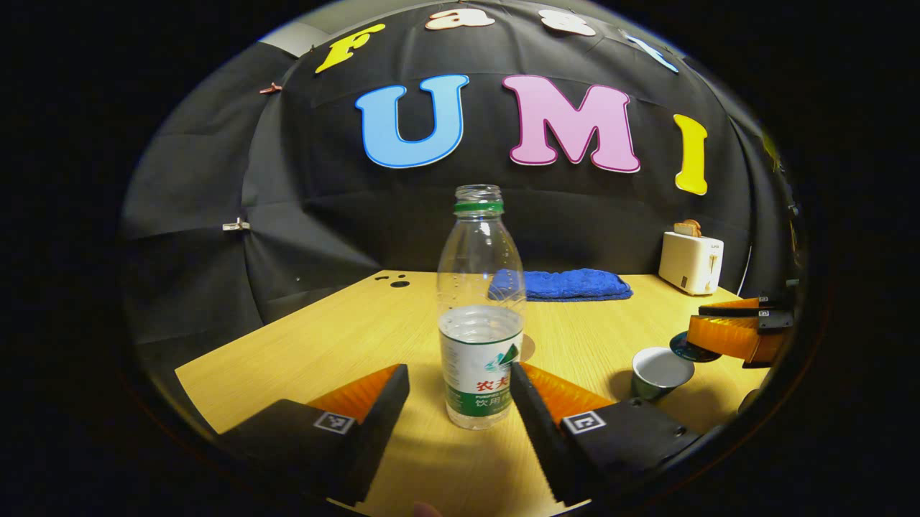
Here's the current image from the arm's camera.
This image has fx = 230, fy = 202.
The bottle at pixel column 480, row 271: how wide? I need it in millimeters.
My estimate is 55 mm.
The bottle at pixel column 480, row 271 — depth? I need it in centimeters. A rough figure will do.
I'd estimate 13 cm.
